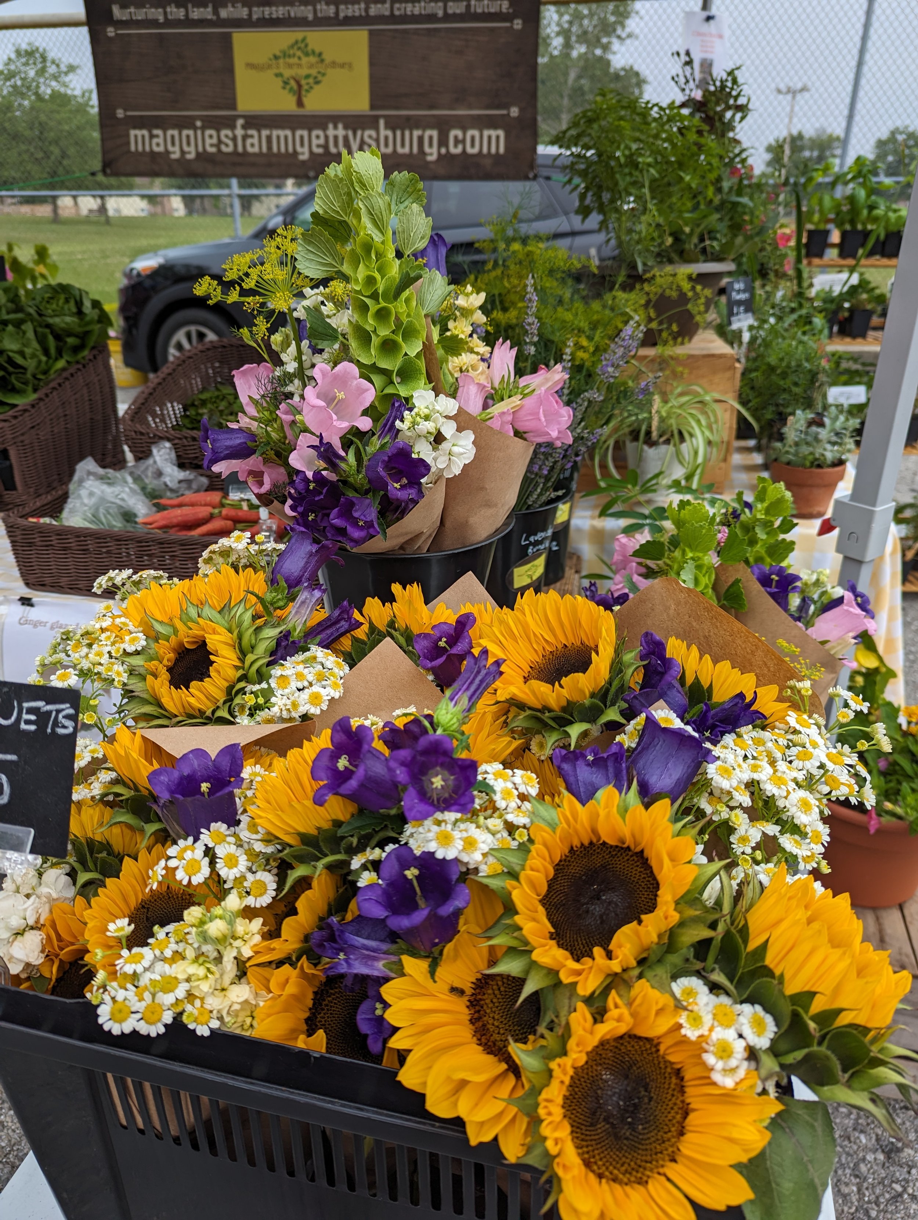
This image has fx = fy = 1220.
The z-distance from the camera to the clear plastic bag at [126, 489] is 2.07 meters.
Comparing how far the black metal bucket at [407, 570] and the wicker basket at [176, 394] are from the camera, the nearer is the black metal bucket.
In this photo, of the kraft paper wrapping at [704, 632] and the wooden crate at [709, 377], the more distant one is the wooden crate.
